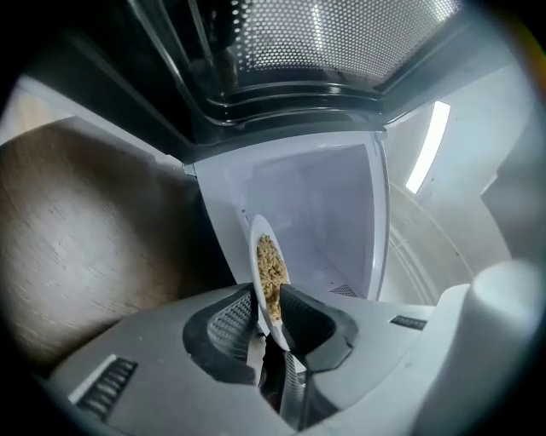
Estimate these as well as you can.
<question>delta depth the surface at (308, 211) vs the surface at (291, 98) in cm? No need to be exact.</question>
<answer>34 cm</answer>
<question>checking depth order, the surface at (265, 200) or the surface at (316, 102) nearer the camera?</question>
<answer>the surface at (316, 102)</answer>
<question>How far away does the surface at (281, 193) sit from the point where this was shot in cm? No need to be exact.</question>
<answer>39 cm</answer>
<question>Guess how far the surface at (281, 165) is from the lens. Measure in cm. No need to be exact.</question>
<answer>33 cm</answer>
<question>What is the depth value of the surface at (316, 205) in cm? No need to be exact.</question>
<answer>37 cm</answer>
